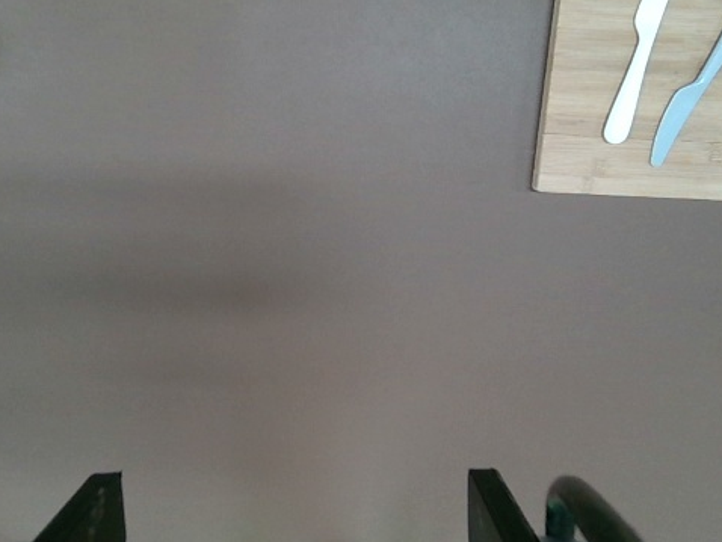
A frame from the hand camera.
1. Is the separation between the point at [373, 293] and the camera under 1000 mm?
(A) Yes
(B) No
A
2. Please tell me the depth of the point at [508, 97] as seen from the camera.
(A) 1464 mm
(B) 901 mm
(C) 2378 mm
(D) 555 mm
D
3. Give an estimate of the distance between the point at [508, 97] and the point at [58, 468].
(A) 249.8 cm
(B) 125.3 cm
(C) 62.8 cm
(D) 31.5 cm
C
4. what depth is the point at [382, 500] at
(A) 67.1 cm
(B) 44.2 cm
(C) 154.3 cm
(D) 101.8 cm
A
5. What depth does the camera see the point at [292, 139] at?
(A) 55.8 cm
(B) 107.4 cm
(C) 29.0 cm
A
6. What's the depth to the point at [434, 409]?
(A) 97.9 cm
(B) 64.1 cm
B
